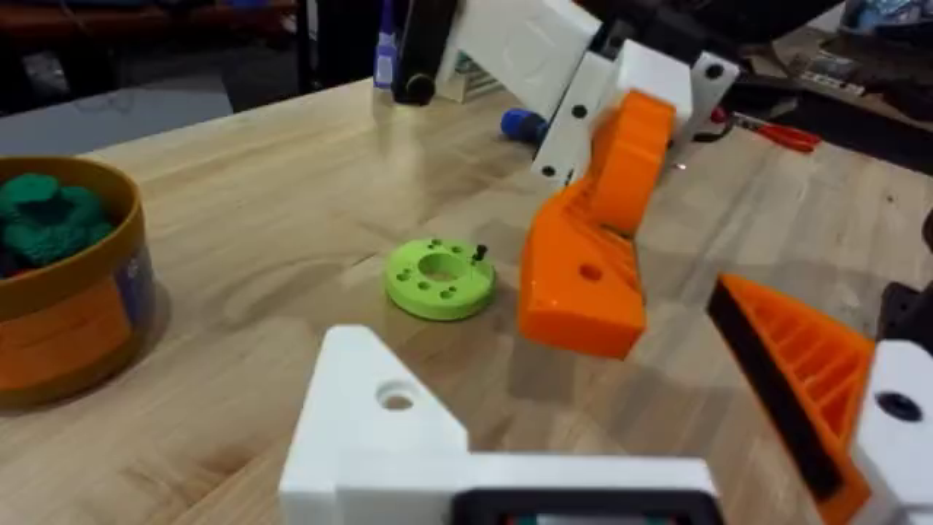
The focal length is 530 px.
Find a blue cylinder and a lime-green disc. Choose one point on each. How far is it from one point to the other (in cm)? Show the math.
Blue cylinder: pixel (518, 123), depth ≈ 67.2 cm
Lime-green disc: pixel (440, 277), depth ≈ 44.4 cm
Gap across the image ≈ 21.1 cm
Depth gap = 67.2 - 44.4 = 22.8 cm
Straight-line distance = √(gap across the image² + depth gap²) = √(21.1² + 22.8²) = 31.1 cm
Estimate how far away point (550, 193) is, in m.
0.595
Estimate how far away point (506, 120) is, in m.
0.678
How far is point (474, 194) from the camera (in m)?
0.572
